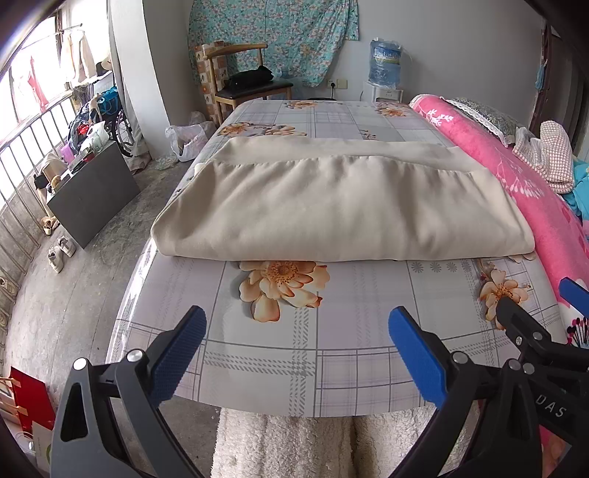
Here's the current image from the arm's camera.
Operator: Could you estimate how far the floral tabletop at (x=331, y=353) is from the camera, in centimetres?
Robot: 17.7
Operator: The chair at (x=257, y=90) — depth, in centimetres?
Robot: 102.1
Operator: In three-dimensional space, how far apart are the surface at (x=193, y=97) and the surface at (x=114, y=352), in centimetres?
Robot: 190.8
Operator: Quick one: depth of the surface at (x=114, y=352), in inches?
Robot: 6.7
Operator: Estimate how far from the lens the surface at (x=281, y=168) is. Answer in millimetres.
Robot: 288
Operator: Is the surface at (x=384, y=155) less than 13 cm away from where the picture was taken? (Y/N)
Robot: N.
